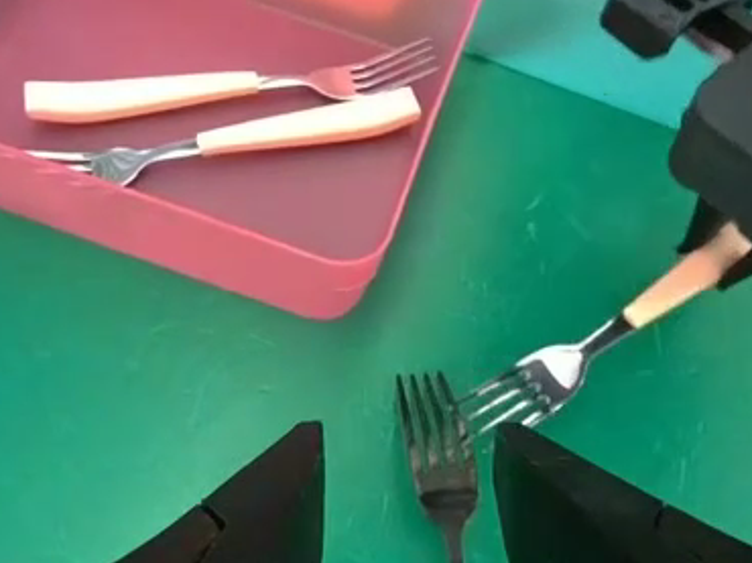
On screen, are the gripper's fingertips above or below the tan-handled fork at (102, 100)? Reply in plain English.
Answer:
The gripper's fingertips appear below the tan-handled fork at (102, 100) in the photo.
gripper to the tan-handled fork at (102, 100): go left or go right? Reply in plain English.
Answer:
From the hand's current position, the tan-handled fork at (102, 100) is to the left.
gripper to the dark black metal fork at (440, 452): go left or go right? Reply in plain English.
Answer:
From the hand's current position, the dark black metal fork at (440, 452) is to the right.
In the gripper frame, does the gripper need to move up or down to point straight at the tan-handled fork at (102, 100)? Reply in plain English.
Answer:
To aim directly at the tan-handled fork at (102, 100), the end effector must shift, in its own frame, up.
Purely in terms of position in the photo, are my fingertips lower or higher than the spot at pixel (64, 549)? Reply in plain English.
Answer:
The fingertips are higher in the photo.
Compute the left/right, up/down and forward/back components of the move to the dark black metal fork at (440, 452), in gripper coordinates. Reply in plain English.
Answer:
In the gripper's frame, the offset from the fingertips to the dark black metal fork at (440, 452) is 26 mm right, 80 mm down and 140 mm forward.
